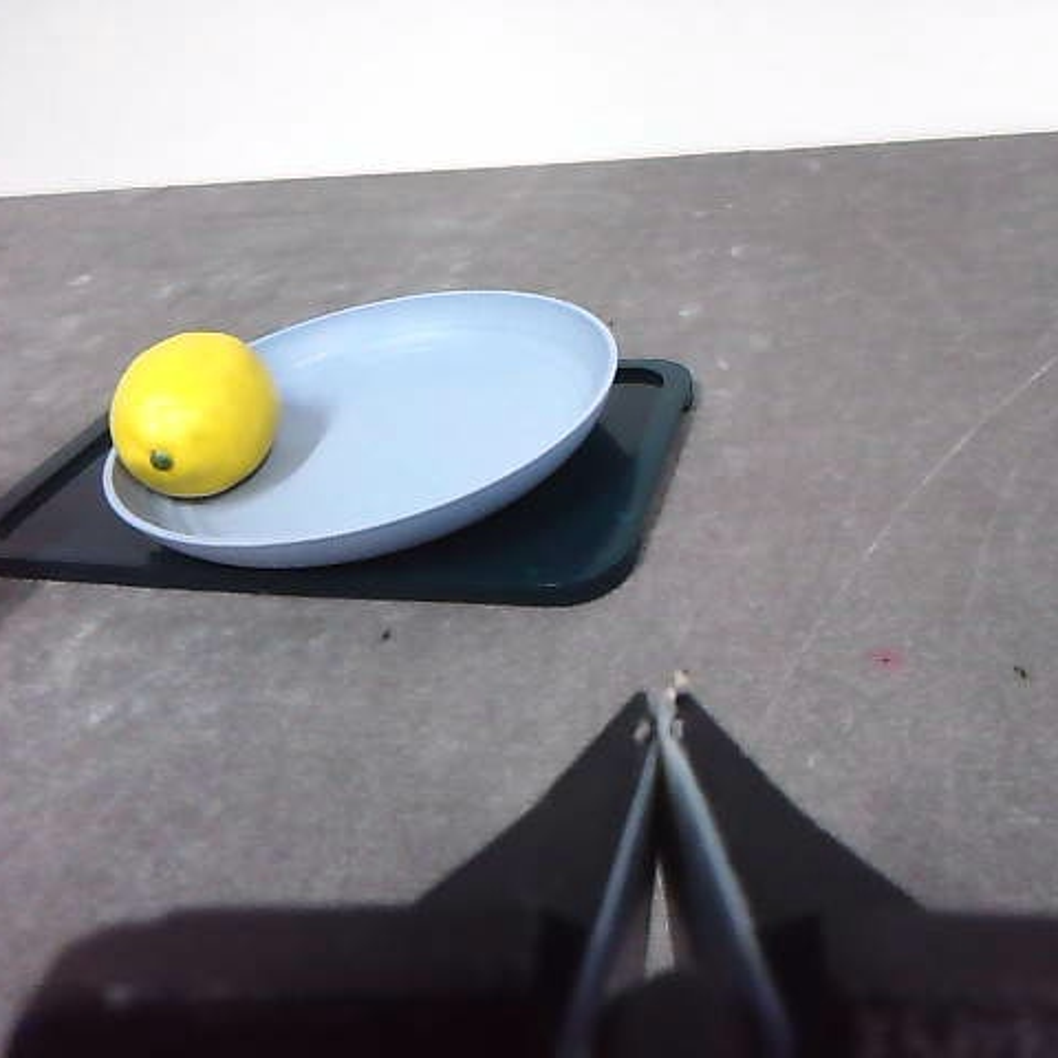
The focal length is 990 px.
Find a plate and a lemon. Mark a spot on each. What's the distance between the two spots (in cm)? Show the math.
Plate: at (446, 408), depth ≈ 42.3 cm
Lemon: at (195, 413), depth ≈ 36.0 cm
Gap across the image ≈ 7.7 cm
Depth gap = 42.3 - 36.0 = 6.3 cm
Straight-line distance = sqrt(gap across the image^2 + depth gap^2) = sqrt(7.7^2 + 6.3^2) = 9.9 cm
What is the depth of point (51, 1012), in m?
0.053
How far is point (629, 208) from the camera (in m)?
0.651
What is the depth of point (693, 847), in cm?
9.9
